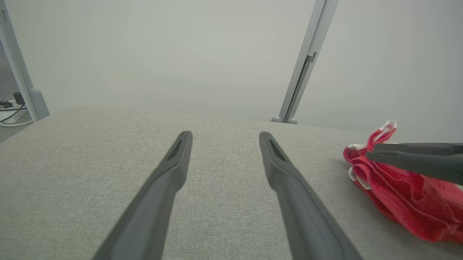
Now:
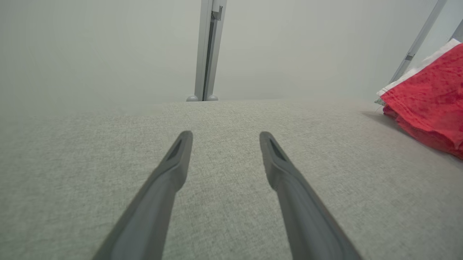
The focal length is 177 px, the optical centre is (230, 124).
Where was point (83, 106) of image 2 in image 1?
[204, 112]
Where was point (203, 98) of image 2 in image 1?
[284, 119]
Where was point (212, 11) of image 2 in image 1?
[307, 55]
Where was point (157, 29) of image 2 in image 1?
[265, 67]
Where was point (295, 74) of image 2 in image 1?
[375, 109]
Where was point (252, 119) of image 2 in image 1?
[334, 143]
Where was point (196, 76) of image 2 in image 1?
[284, 102]
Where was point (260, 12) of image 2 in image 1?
[348, 57]
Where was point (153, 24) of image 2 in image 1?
[263, 64]
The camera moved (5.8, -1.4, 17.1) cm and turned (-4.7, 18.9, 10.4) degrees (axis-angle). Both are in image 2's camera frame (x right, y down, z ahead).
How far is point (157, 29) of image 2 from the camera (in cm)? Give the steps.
In image 1: (265, 67)
Lens distortion: small
Without the rotation = (265, 67) rotated by (4.7, -18.9, -10.4) degrees = (194, 50)
Disparity in x = 194 - 157 = 37 px
Pixels from centre = 194 - 230 = -36 px
Depth = (focal length × move right - pixels from centre × move ahead) / disparity = (177 × 5.8 - (-36) × 17.1) / 37 = (1026.6 - (-615.6)) / 37 = 1642.2 / 37 = 44.4 cm
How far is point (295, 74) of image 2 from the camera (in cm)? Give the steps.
In image 1: (375, 109)
Lens distortion: small
Without the rotation = (375, 109) rotated by (4.7, -18.9, -10.4) degrees = (292, 81)
Disparity in y = 81 - 74 = 7 px, too small to triangulate
Estimated depth ≈ 69.6 cm
